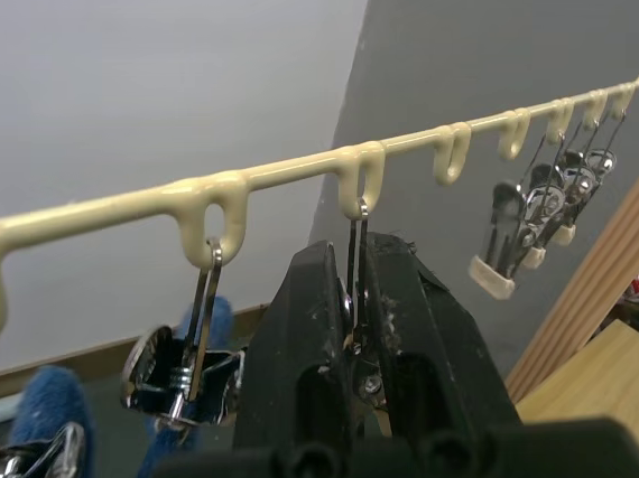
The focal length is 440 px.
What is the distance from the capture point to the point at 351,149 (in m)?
0.105

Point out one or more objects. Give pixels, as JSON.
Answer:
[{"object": "clip", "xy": [353, 298]}]

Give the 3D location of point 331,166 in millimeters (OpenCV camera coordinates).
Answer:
(3, -17, 103)

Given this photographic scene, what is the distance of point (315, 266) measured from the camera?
0.091 metres

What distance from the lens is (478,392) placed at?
2.48 inches

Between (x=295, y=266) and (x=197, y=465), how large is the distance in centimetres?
4.5

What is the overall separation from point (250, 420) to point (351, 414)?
1.5cm

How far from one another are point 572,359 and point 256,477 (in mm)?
456

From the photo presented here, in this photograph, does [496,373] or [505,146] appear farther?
[505,146]

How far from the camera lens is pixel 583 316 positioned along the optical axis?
0.432m

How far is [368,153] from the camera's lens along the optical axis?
0.346ft

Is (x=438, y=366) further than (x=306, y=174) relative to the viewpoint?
No

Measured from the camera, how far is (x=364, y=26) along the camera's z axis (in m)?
0.804

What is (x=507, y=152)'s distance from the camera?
16.6 cm

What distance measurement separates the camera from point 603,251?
40.3 cm

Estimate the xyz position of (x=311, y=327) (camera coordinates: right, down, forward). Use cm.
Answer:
(-0.1, 1.4, 7.3)

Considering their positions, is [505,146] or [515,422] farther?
[505,146]

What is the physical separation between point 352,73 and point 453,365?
856 mm
